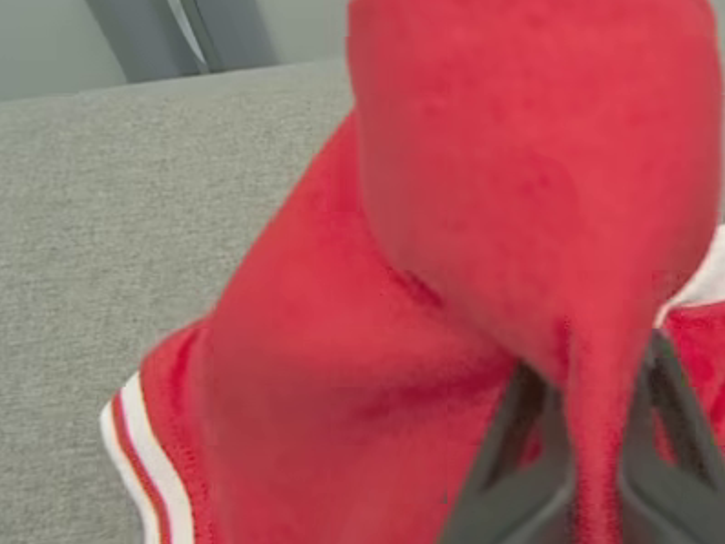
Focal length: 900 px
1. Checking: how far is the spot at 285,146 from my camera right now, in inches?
14in.
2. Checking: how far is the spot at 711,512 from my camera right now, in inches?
3in.
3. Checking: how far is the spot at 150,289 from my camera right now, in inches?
12in.
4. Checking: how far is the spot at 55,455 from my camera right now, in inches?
11in.
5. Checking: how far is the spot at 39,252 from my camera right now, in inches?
13in.
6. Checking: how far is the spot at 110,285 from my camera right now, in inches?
13in.
